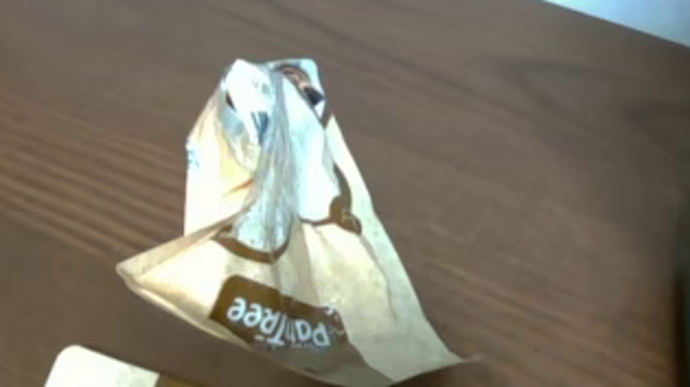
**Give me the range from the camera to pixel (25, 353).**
29.8 centimetres.

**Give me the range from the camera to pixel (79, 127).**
39.6 centimetres.

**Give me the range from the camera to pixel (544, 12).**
54.8 centimetres.

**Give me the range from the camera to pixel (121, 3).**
47.9 centimetres.

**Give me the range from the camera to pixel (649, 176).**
43.9 centimetres.

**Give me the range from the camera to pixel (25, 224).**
34.5 centimetres.

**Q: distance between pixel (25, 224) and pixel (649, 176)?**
35.6 centimetres.

